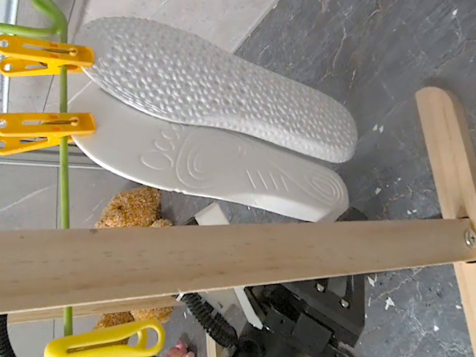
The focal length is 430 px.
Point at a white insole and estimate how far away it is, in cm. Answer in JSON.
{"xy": [159, 68], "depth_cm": 30.9}
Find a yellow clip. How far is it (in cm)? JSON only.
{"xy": [34, 57], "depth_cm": 27.0}
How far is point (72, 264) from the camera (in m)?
0.163
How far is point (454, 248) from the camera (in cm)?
28.2
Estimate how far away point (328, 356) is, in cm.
30.6
